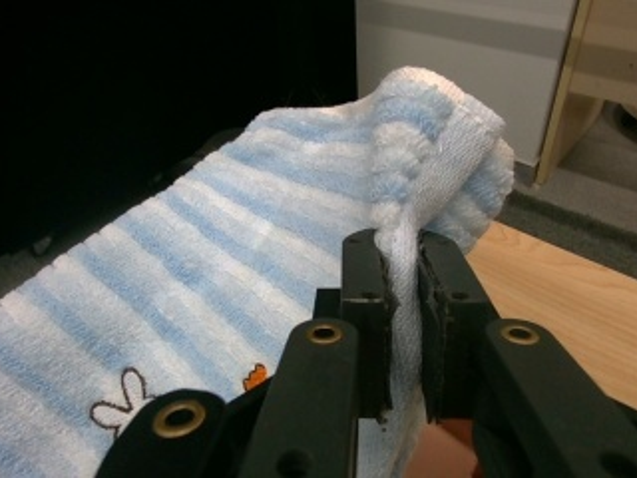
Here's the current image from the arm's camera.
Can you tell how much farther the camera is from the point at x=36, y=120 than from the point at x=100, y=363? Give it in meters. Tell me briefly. Close to 1.038 m.
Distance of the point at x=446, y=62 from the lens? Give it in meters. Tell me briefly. Depth: 1.282 m.
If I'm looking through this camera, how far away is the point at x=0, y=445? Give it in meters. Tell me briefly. 0.116 m or so.
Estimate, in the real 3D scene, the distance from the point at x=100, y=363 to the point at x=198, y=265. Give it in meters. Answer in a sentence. I get 0.045 m.
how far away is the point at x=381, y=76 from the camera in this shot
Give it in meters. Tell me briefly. About 1.465 m from the camera.
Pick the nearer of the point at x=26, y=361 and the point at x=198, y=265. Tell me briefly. Looks like the point at x=26, y=361.
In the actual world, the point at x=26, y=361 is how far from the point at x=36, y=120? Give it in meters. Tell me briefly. 1.271 m
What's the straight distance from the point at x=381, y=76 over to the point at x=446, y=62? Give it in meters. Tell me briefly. Estimated: 0.254 m.
